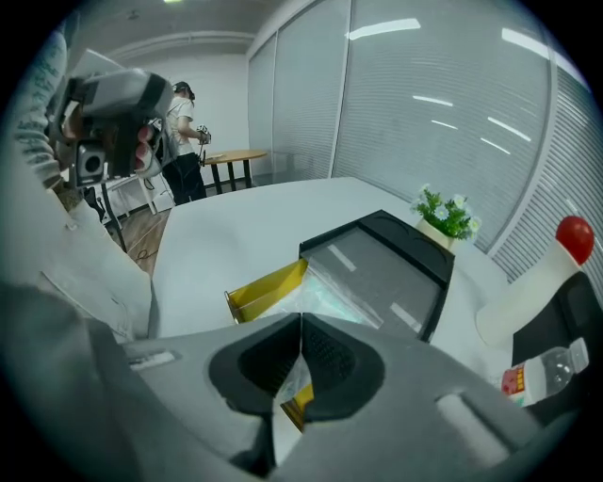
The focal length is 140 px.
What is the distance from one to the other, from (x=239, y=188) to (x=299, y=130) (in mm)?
1723

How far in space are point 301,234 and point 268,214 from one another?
0.442 feet

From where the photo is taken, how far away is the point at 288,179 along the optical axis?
162.4cm

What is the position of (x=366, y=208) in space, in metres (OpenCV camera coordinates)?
(0.237, -0.131, 0.502)

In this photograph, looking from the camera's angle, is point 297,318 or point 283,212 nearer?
point 297,318

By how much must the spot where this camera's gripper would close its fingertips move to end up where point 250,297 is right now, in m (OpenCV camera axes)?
(-0.071, 0.028, 0.090)

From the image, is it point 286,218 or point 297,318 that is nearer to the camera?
point 297,318

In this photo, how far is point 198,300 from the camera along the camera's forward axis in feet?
0.638

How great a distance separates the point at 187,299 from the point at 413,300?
34.6 centimetres

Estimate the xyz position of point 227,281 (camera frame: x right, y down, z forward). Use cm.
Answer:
(-13.2, 6.8, 22.9)

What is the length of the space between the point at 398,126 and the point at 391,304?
2.885ft

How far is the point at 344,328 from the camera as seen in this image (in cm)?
7.7

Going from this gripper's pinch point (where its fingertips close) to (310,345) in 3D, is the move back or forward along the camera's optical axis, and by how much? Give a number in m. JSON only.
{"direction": "back", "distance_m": 0.017}

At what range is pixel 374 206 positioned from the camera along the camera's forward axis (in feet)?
1.723

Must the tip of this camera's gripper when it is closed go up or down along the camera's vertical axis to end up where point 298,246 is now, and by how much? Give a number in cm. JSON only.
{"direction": "up", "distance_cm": 4.6}

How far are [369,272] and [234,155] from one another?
1817 millimetres

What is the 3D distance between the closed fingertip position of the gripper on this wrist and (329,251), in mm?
131

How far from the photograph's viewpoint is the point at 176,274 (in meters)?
0.225

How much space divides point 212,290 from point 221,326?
6.8 cm

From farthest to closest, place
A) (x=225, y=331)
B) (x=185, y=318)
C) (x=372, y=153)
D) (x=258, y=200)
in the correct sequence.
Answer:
1. (x=372, y=153)
2. (x=258, y=200)
3. (x=185, y=318)
4. (x=225, y=331)

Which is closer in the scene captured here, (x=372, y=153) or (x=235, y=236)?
(x=235, y=236)

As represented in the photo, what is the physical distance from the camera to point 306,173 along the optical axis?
51.78 inches

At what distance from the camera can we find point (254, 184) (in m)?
2.714

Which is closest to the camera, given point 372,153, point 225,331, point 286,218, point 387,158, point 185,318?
point 225,331

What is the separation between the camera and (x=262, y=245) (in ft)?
1.005

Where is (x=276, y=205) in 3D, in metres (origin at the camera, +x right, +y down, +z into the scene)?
(-0.086, -0.123, 0.453)

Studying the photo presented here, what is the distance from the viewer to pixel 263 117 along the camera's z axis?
160.6 centimetres
